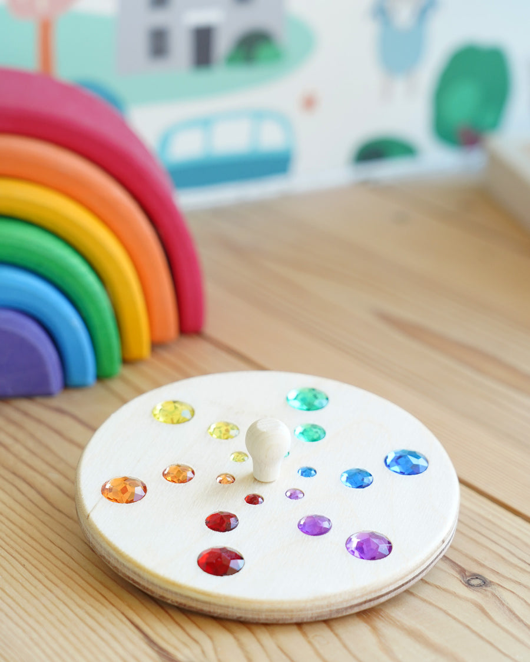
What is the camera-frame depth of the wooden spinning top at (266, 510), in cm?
43.4
